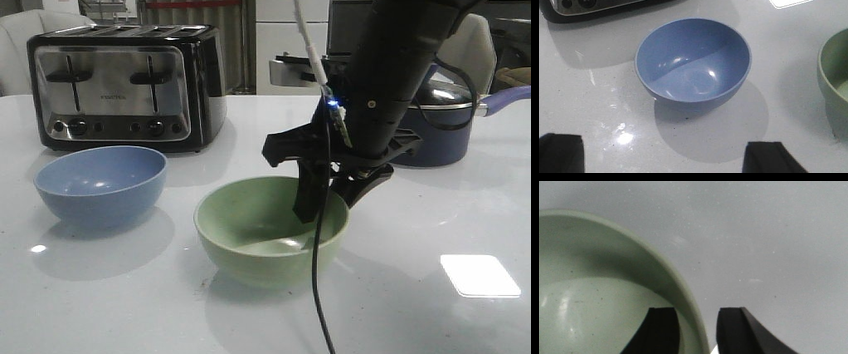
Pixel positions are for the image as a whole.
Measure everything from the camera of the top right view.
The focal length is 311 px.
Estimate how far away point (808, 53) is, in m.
0.421
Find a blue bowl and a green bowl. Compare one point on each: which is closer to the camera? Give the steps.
Blue bowl: pixel (692, 64), depth ≈ 42.1 cm
Green bowl: pixel (847, 73), depth ≈ 37.8 cm
Compare the depths: 37.8 < 42.1
Answer: green bowl
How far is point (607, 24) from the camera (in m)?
0.501
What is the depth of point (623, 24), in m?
0.498
